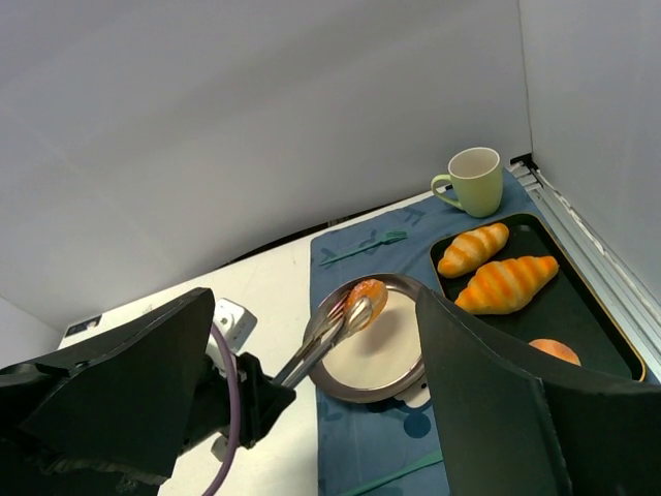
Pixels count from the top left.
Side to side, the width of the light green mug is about 10.0 cm.
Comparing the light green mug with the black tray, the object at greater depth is the light green mug.
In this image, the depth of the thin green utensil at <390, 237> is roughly 76.9 cm.
